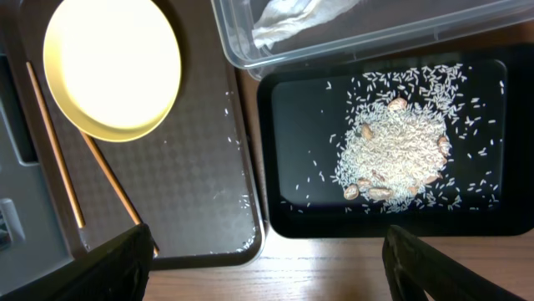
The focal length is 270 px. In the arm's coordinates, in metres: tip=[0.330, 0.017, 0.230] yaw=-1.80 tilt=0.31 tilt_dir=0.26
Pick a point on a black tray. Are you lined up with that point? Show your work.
Black tray: at (295, 130)
Going straight down, the gripper lands at: (295, 148)
Error right in the image ~ 0.000 m
Error up in the image ~ 0.022 m
Image right, in the arm's axes = (cos(yaw), sin(yaw)) = (cos(-1.80), sin(-1.80)) = (-0.227, -0.974)
Image up, in the arm's axes = (-sin(yaw), cos(yaw)) = (0.974, -0.227)
Move = error right * image right + error up * image up = 0.000 * (-0.227, -0.974) + 0.022 * (0.974, -0.227) = (0.021, -0.005) m
Goal = tip + move = (0.330, 0.017) + (0.021, -0.005) = (0.351, 0.012) m
Length of the move = sqrt(0.021**2 + (-0.005)**2) = 0.022 m
Lined up (within 0.02 m)? 0.022 >= 0.02, so no
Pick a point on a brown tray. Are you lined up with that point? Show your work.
Brown tray: at (182, 168)
Going straight down, the gripper lands at: (295, 148)
Error right in the image ~ -0.148 m
Error up in the image ~ -0.031 m
Image right, in the arm's axes = (cos(yaw), sin(yaw)) = (cos(-1.80), sin(-1.80)) = (-0.227, -0.974)
Image up, in the arm's axes = (-sin(yaw), cos(yaw)) = (0.974, -0.227)
Move = error right * image right + error up * image up = -0.148 * (-0.227, -0.974) + (-0.031) * (0.974, -0.227) = (0.003, 0.151) m
Goal = tip + move = (0.330, 0.017) + (0.003, 0.151) = (0.333, 0.168) m
Length of the move = sqrt(0.003**2 + 0.151**2) = 0.151 m
Lined up (within 0.02 m)? 0.151 >= 0.02, so no
